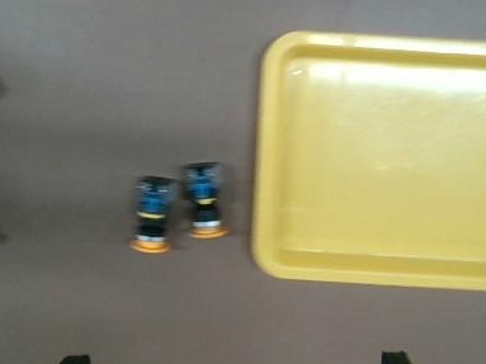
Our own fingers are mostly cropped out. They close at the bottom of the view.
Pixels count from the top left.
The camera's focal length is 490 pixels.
Query: Would you say the end effector should go up or down, in its camera view, to point directly at the yellow tray @ (416, 157)?
Result: Up.
Query: left or right of the gripper, the yellow tray @ (416, 157)?
Result: Right.
Query: What's the camera depth reading for the yellow tray @ (416, 157) in inches? A rough figure will do.
Result: 21 inches.
